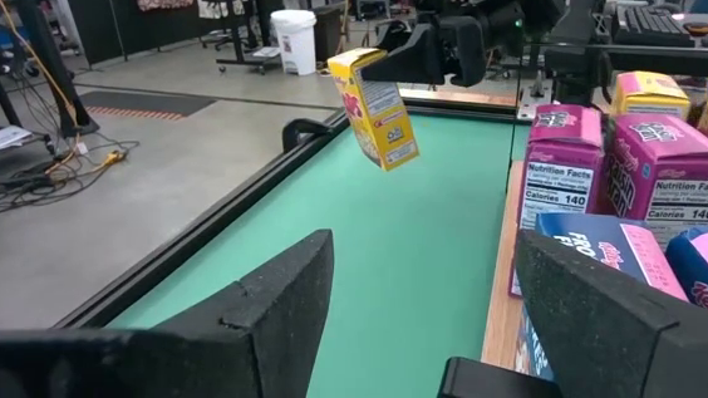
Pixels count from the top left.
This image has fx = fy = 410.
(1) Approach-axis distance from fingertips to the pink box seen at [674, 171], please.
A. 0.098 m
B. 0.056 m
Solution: A
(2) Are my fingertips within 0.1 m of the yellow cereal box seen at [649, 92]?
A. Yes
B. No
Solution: B
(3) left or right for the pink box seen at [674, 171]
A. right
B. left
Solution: A
